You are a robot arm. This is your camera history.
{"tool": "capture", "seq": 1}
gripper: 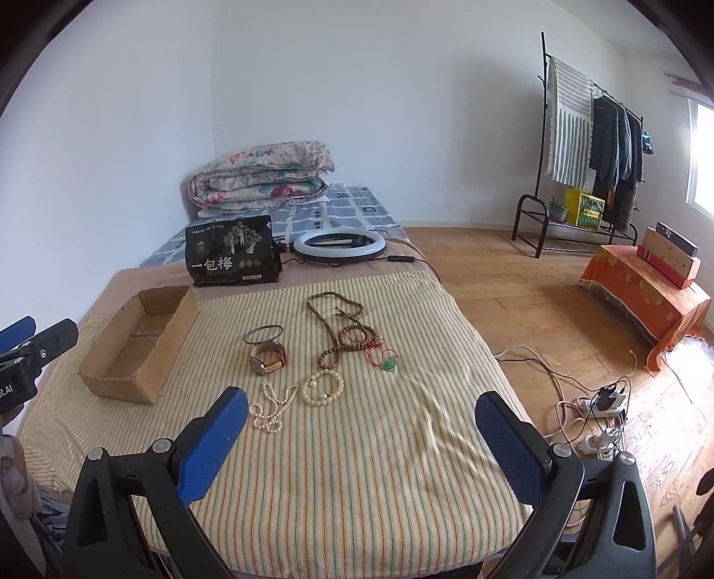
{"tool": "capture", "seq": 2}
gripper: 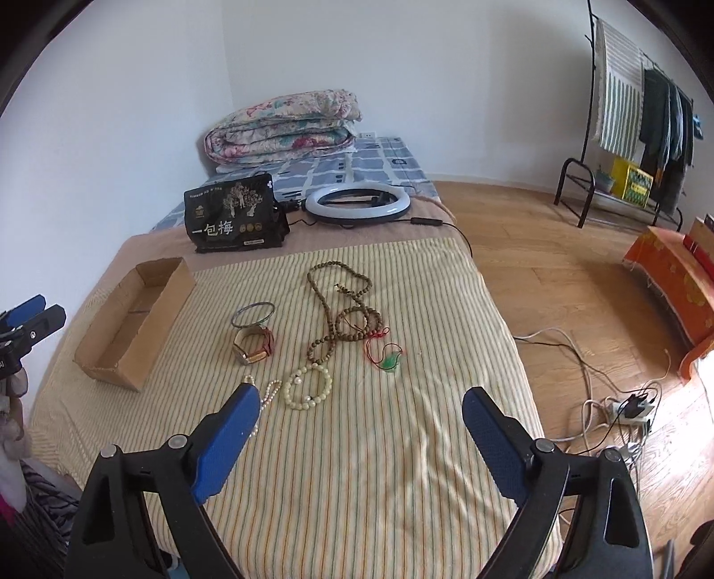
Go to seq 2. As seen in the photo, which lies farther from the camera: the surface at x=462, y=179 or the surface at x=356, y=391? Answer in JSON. {"estimate": "surface at x=462, y=179"}
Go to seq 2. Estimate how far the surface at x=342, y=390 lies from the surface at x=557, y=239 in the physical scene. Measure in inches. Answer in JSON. {"estimate_in": 54.6}
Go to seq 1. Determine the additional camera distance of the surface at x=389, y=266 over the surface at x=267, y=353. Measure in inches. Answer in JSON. {"estimate_in": 9.5}
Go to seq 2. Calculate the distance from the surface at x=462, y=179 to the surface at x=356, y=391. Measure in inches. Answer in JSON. {"estimate_in": 70.1}
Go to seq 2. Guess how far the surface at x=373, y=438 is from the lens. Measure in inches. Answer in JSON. {"estimate_in": 10.4}
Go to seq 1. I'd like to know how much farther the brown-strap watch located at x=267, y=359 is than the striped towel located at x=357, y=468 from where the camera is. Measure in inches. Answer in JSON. {"estimate_in": 5.5}
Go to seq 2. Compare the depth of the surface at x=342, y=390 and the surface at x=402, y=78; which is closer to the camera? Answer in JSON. {"estimate": "surface at x=342, y=390"}
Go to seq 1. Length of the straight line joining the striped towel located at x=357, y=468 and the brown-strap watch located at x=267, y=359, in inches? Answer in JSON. {"estimate_in": 8.8}
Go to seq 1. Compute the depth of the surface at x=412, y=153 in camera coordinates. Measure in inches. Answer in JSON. {"estimate_in": 63.3}
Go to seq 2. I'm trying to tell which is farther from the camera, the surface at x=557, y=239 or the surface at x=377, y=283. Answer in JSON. {"estimate": "surface at x=557, y=239"}
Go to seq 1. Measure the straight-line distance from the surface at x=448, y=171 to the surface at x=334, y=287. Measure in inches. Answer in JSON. {"estimate_in": 63.5}
